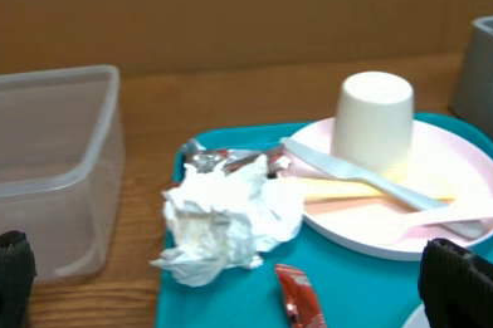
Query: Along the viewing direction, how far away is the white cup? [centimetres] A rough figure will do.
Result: 34 cm
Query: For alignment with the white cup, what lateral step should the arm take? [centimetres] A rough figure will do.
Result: right 12 cm
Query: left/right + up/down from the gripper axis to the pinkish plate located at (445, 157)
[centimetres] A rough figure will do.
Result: right 20 cm, then down 14 cm
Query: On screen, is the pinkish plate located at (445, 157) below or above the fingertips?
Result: above
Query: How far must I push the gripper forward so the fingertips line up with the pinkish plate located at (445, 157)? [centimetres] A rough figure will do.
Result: 25 cm
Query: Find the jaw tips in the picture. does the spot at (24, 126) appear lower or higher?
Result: higher
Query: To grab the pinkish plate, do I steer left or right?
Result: right
